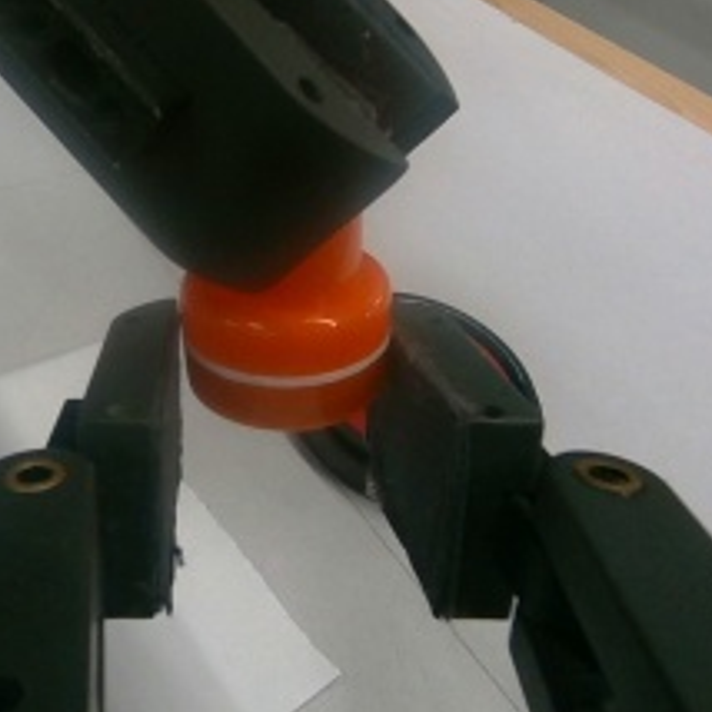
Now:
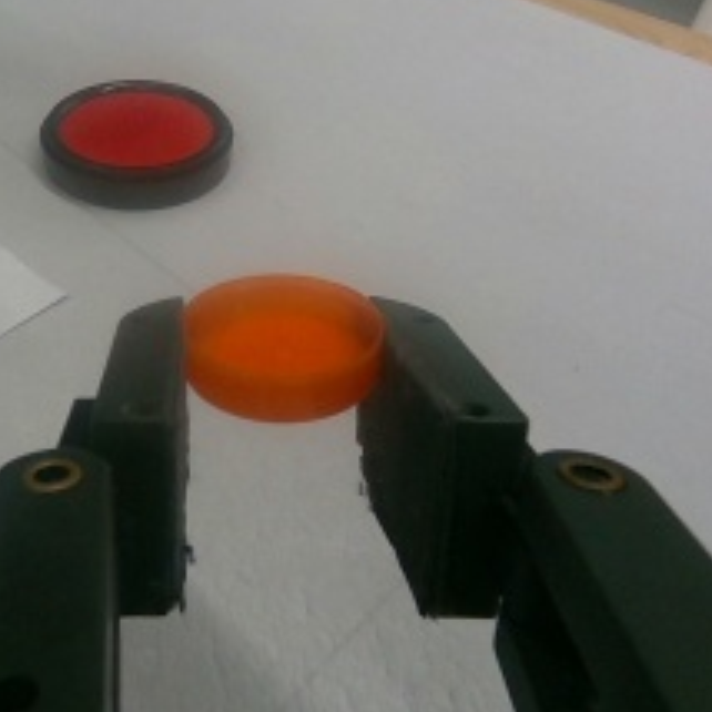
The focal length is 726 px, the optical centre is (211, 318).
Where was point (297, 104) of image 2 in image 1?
[594, 345]
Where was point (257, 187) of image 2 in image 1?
hidden
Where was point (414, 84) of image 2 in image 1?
out of view
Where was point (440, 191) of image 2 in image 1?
out of view
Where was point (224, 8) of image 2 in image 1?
[481, 162]
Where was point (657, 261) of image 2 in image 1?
out of view
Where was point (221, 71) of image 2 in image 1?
[491, 269]
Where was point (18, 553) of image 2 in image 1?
on the gripper
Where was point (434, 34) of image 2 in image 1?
out of view
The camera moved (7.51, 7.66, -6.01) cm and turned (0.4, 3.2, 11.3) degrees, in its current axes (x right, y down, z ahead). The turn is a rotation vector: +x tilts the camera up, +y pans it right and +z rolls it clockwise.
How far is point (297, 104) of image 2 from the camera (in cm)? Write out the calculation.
Same point in image 1: (594, 345)
Lens distortion: small
Without the rotation = (594, 345) rotated by (-0.4, -3.2, -11.3) degrees = (542, 280)
Shift in x = 542 − 297 = 245 px
Pixels from centre = 542 − 211 = 331 px
Depth = (focal length × move right − pixels from centre × move ahead) ÷ shift = (726 × 7.51 − 331 × (-6.01)) ÷ 245 = (5452.26 − (-1989.31)) ÷ 245 = 7441.57 ÷ 245 = 30.4 cm
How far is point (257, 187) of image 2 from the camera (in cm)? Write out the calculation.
Same point in image 1: hidden, so can't triangulate
Estimated depth ≈ 25.7 cm
